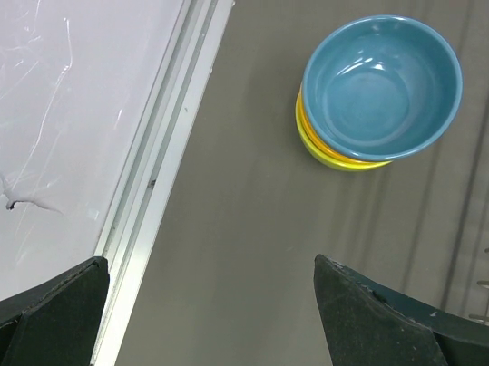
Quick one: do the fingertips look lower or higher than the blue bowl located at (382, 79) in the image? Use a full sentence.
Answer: The fingertips are lower in the image.
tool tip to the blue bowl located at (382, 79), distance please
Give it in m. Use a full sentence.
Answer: The blue bowl located at (382, 79) lies roughly 0.257 m from the fingertips.
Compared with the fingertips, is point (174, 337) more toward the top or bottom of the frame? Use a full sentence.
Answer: Point (174, 337) is closer to the bottom edge than the fingertips.
